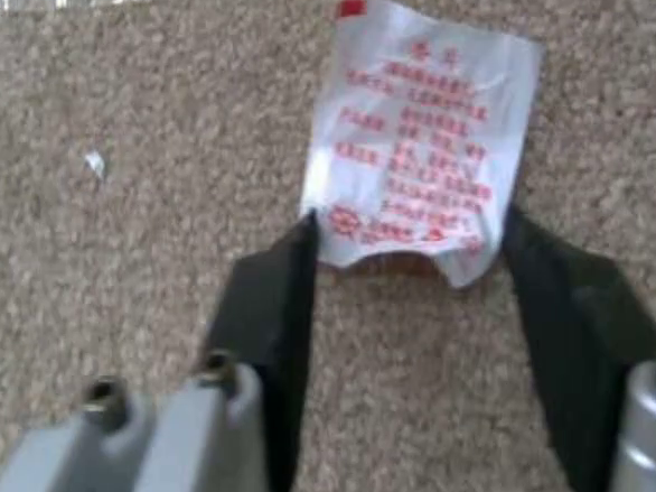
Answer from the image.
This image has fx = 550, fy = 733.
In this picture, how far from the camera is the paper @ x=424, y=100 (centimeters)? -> 13.2 cm
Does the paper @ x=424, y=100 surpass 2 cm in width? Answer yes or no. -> yes
